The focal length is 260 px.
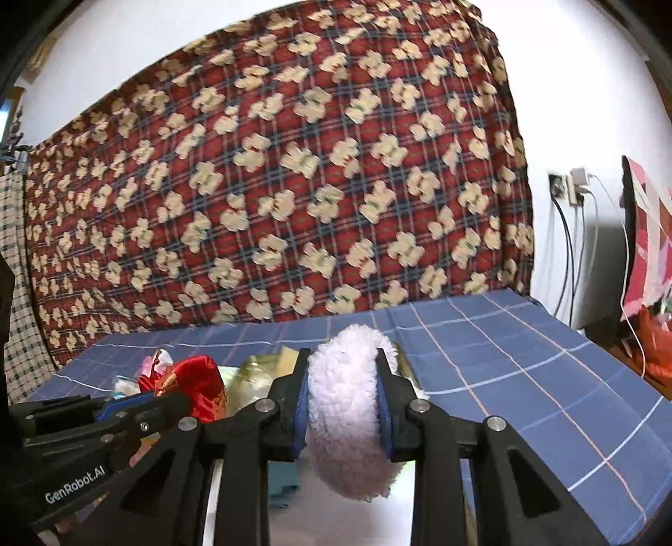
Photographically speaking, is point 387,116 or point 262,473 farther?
point 387,116

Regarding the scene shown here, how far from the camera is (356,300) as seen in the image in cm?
55.7

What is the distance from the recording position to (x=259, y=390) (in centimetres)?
28.2

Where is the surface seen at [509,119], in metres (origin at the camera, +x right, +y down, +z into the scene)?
(0.389, -0.386, 0.396)

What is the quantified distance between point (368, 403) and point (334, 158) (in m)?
0.475

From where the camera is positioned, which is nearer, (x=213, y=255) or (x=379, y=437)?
(x=379, y=437)

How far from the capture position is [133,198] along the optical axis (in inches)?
16.98

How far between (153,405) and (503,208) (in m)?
0.660

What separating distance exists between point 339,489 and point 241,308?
514mm

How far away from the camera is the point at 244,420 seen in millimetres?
69

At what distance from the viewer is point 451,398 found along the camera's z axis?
0.855 ft

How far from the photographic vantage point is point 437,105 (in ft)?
1.380

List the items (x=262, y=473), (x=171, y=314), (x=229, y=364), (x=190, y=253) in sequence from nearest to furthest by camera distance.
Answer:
1. (x=262, y=473)
2. (x=229, y=364)
3. (x=190, y=253)
4. (x=171, y=314)

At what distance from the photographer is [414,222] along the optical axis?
0.504m

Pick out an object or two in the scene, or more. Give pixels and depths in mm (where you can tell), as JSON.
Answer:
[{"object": "blue checked tablecloth", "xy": [525, 361], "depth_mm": 283}, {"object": "red plaid blanket", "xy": [277, 185], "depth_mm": 463}, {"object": "wall socket", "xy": [557, 185]}, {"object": "fluffy pink puff", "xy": [345, 416], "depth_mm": 82}]

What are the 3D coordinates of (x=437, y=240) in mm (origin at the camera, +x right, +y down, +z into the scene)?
(207, -103, 514)

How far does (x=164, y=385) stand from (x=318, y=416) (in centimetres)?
9.9

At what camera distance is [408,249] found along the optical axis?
0.522 m
